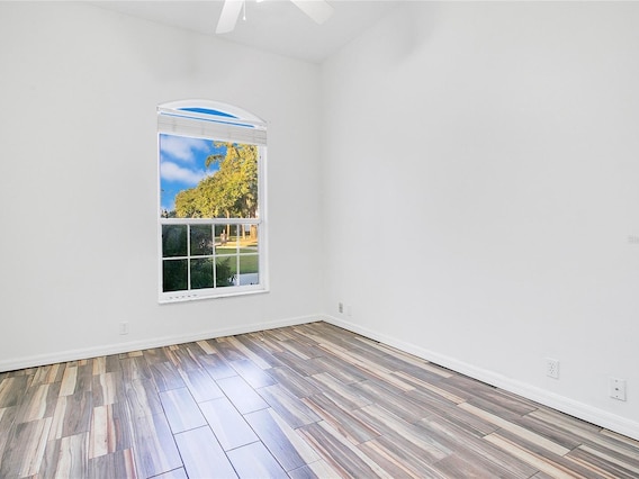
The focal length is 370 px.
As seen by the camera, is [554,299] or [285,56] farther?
[285,56]

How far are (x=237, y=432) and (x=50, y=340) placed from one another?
6.79ft

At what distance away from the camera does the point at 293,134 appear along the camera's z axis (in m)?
4.21

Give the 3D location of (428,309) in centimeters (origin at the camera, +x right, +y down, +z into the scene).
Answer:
(91, 59, 311)

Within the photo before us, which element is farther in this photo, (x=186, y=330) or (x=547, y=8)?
(x=186, y=330)

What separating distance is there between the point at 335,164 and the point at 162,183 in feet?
6.11

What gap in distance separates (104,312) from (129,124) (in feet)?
5.61

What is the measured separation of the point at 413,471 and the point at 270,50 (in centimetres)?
401

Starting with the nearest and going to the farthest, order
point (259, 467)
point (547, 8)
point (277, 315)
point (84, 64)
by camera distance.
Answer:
1. point (259, 467)
2. point (547, 8)
3. point (84, 64)
4. point (277, 315)

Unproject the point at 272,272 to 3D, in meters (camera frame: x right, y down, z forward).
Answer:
(-0.53, 0.37, 4.09)

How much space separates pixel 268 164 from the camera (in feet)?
13.3

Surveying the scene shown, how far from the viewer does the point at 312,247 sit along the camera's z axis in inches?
172

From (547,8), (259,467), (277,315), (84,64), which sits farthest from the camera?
(277,315)

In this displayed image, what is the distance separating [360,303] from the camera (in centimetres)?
386

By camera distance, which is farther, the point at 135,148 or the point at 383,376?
the point at 135,148

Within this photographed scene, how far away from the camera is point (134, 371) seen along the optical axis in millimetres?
2830

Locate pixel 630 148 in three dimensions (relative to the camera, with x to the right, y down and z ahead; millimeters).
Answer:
(1620, -473, 1961)

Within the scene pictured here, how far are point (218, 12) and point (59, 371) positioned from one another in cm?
333

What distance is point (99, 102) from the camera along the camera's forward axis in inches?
124

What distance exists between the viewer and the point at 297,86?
4.24m

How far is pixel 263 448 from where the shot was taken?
6.04 ft

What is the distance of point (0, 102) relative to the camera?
279 cm

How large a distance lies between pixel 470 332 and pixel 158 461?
2.19 m
